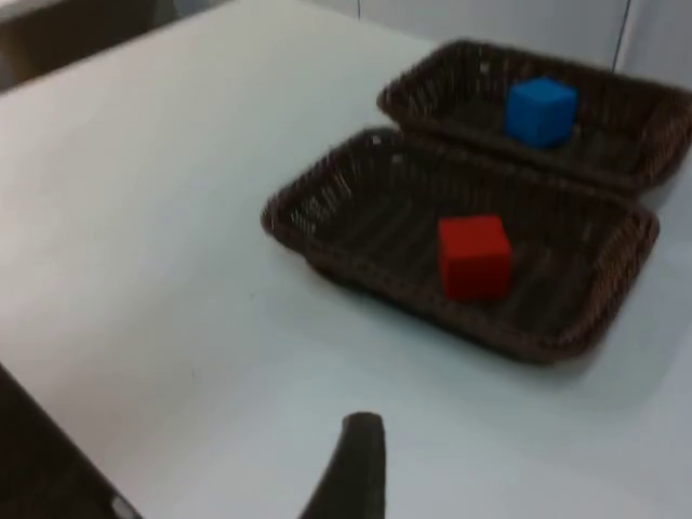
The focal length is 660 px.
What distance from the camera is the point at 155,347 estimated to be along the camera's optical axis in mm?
537

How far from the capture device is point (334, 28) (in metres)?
0.986

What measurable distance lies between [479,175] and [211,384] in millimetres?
301

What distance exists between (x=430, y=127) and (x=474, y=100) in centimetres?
16.6

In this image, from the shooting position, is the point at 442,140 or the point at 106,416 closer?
the point at 106,416

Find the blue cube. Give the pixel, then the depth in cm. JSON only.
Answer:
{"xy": [540, 111], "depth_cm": 65.7}

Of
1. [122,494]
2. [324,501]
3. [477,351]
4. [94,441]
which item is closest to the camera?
[324,501]

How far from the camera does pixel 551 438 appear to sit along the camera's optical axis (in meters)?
0.457

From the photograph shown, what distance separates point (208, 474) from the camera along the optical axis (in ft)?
1.476

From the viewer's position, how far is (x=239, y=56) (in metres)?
0.931

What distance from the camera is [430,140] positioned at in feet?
2.071

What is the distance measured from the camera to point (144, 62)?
93.3cm

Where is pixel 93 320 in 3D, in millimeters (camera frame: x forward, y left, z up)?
(563, 213, -36)

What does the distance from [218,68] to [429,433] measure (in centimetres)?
63.9

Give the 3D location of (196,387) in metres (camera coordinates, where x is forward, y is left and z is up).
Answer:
(0.504, 0.113, -0.084)

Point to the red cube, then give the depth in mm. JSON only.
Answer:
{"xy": [475, 256], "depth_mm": 506}

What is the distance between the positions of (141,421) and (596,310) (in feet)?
1.094

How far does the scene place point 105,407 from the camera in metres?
0.496

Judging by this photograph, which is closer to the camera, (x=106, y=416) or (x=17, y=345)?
(x=106, y=416)
